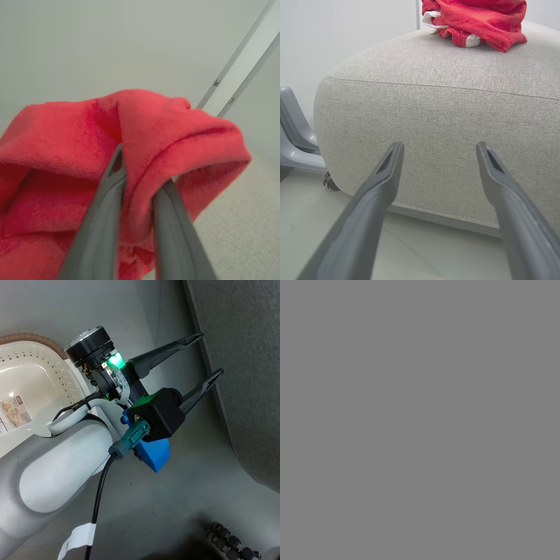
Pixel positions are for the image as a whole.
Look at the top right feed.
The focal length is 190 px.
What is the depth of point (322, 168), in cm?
48.8
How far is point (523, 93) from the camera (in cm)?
22.2
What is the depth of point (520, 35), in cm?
29.6
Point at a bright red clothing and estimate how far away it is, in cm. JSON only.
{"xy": [484, 15], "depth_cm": 27.4}
